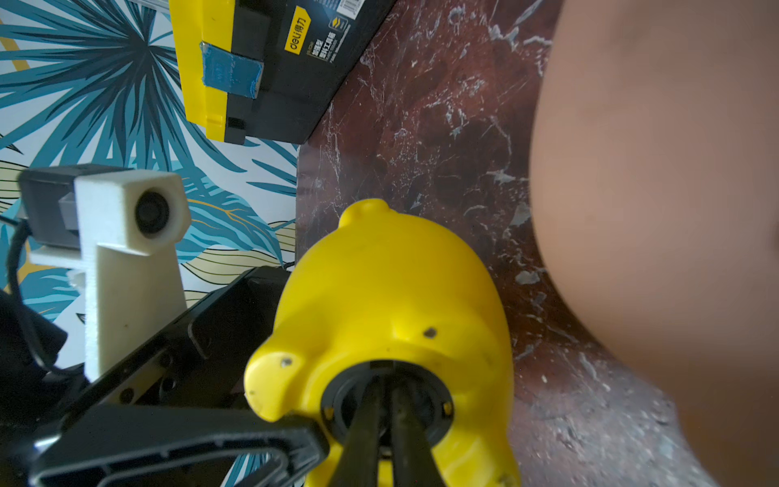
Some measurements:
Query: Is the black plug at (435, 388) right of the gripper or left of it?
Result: right
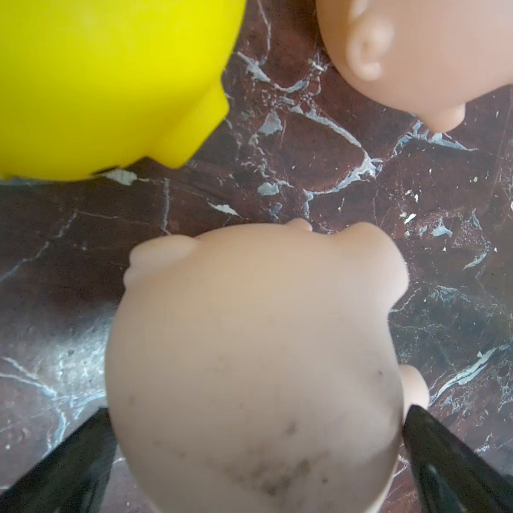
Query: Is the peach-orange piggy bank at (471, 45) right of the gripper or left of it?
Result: right
